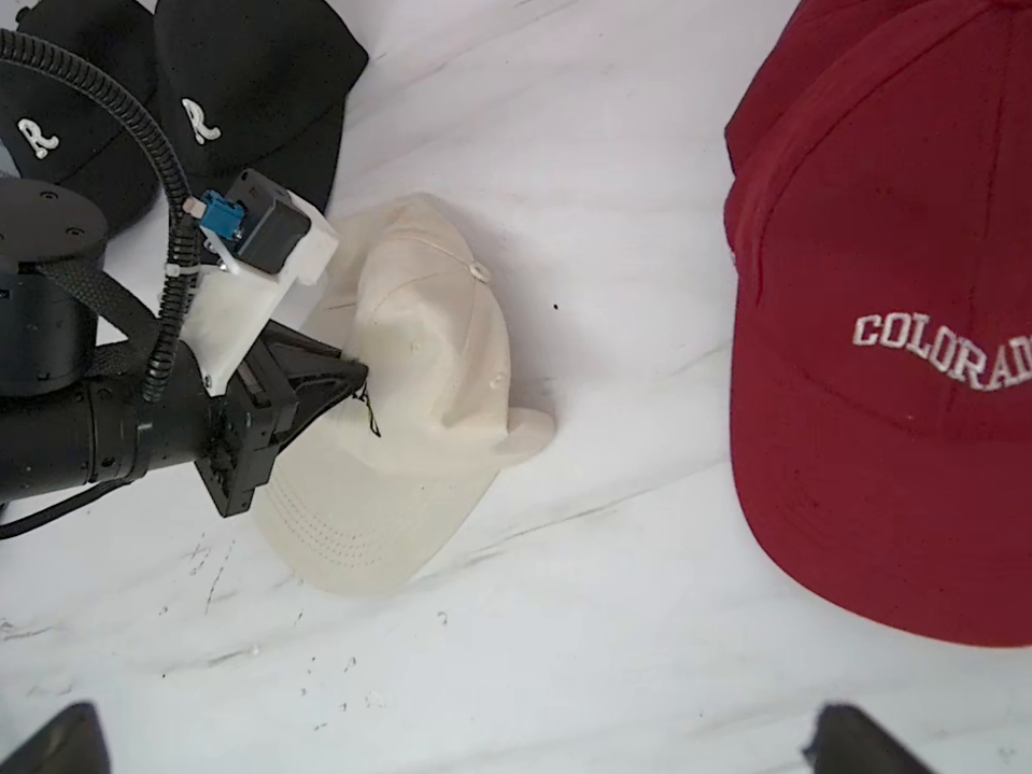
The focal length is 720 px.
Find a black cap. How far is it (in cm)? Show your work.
Position in the image: (260, 60)
Opposite edges: (157, 71), (346, 93)
Size in pixels = √((346 - 157)² + (93 - 71)²) = 190 px
Real size ≈ 13.6 cm
Depth = focal length × real size / size in pixels = 720 × 13.6 / 190 = 51.5 cm
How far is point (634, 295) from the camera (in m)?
0.405
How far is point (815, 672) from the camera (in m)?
0.325
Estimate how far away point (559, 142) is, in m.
0.453
